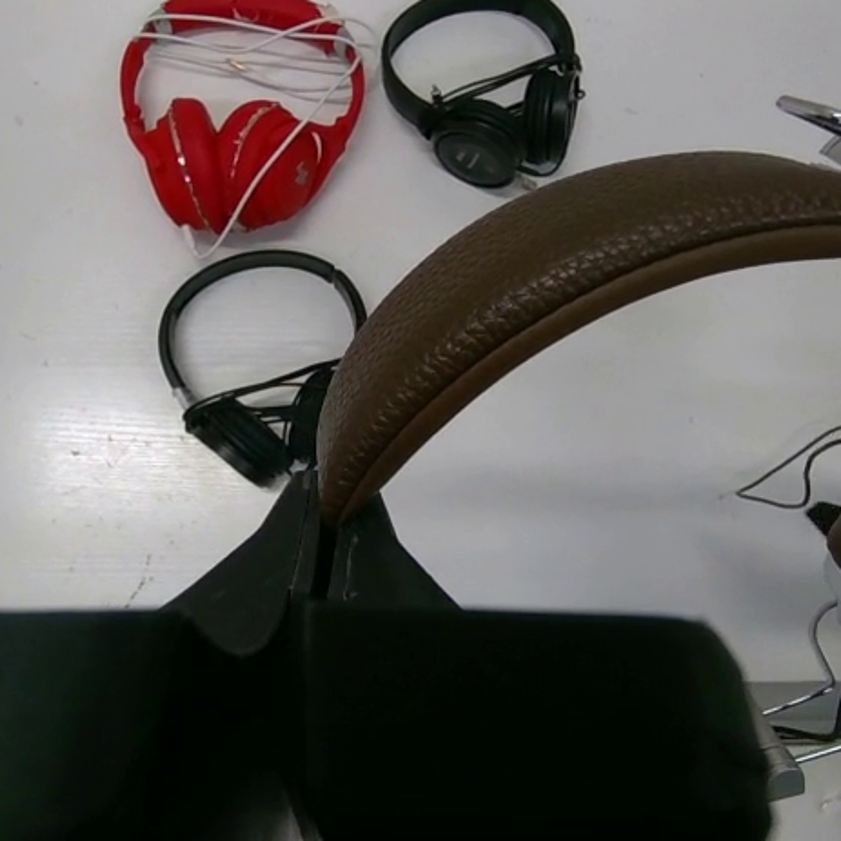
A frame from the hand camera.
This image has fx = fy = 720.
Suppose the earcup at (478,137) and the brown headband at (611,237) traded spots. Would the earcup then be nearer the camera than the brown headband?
yes
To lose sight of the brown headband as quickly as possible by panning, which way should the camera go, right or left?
left
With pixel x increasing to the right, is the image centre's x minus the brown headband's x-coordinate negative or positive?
negative
